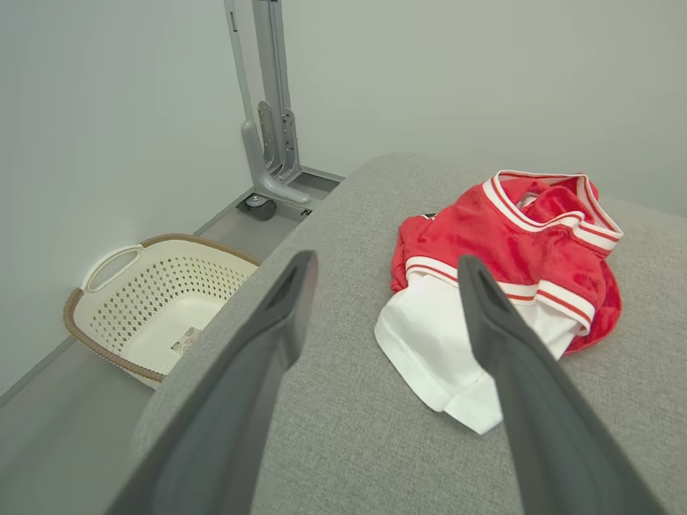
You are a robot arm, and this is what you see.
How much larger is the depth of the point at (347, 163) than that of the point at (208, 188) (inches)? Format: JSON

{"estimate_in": 5.6}

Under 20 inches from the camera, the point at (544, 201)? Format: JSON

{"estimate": true}

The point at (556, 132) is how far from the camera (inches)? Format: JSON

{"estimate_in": 24.7}

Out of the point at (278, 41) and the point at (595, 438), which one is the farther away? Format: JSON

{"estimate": "point at (278, 41)"}

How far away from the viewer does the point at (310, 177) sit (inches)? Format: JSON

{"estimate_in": 37.8}

